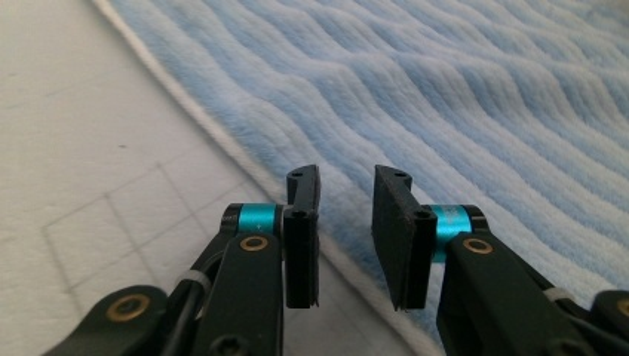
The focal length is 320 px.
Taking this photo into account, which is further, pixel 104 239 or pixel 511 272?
pixel 104 239

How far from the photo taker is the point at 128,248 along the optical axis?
0.339ft

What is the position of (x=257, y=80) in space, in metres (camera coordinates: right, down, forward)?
(-0.026, -0.045, 0.148)

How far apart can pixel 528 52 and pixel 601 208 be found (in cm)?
9.5

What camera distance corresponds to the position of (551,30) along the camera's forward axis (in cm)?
19.6

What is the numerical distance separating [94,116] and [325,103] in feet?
0.313

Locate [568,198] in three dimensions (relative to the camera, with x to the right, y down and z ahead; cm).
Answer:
(10.6, 0.8, 13.3)

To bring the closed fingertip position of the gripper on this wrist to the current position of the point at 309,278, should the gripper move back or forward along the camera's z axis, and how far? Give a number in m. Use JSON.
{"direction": "back", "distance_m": 0.038}

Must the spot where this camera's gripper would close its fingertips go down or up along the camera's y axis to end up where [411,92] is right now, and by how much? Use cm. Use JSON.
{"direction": "up", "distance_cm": 4.8}

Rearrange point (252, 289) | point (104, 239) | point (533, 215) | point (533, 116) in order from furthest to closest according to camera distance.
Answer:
point (533, 116) > point (533, 215) > point (104, 239) > point (252, 289)

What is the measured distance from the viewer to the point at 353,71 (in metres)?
0.150

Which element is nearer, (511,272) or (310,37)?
(511,272)

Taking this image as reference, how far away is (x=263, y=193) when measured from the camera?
11.8cm

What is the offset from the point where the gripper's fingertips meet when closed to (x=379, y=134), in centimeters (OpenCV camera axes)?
(1.8, -2.6, 2.4)

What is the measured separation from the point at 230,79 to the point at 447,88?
10.2cm

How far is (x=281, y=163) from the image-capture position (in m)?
0.125

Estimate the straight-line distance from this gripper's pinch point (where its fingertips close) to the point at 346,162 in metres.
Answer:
0.020

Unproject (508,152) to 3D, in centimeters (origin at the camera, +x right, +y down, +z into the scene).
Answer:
(8.6, -1.2, 14.2)

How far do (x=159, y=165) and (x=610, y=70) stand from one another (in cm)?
23.5

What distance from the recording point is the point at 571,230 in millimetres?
125

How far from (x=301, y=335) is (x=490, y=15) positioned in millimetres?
211

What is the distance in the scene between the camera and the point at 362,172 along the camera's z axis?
12.5cm

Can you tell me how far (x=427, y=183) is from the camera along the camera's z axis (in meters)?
0.120

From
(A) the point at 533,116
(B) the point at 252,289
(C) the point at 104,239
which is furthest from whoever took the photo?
(A) the point at 533,116

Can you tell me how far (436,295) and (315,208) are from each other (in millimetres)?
44

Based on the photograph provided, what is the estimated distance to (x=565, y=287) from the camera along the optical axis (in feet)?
0.340
